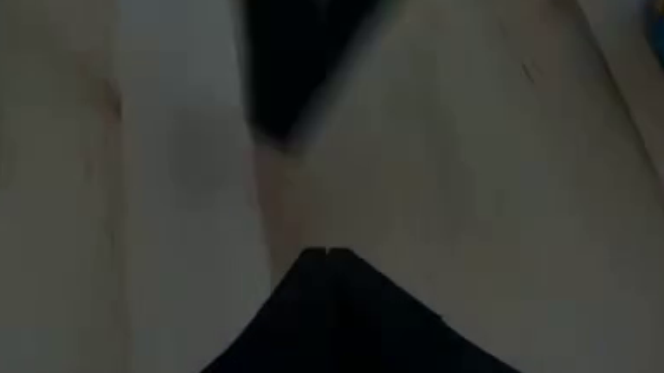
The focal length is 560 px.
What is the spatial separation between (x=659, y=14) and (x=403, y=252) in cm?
13.6

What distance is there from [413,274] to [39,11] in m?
0.18

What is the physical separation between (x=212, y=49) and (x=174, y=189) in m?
0.06

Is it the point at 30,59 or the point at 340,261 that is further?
the point at 30,59

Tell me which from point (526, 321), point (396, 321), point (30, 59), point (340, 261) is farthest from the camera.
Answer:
point (30, 59)

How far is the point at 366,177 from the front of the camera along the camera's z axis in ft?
0.66

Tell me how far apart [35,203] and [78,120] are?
1.39 inches

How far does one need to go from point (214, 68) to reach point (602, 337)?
16.3 cm

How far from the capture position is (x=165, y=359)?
173 mm

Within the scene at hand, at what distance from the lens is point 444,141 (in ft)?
0.69

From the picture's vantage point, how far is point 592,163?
0.685ft

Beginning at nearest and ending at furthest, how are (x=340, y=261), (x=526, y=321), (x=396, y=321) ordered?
1. (x=396, y=321)
2. (x=340, y=261)
3. (x=526, y=321)

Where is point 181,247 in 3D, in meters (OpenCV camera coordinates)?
(-0.052, 0.021, 0.187)

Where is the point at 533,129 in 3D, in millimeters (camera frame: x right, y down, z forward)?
(73, -21, 213)

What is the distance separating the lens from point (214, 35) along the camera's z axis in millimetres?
222

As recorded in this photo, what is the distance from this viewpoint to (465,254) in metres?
0.19

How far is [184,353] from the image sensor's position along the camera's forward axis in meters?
0.17

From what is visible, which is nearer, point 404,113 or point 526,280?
point 526,280

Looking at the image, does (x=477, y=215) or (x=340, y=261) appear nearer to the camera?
(x=340, y=261)

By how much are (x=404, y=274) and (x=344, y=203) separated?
0.103 feet

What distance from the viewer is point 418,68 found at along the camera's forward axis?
221mm

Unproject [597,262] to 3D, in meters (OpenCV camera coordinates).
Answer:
(0.087, 0.025, 0.195)

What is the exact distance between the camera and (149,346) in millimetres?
174
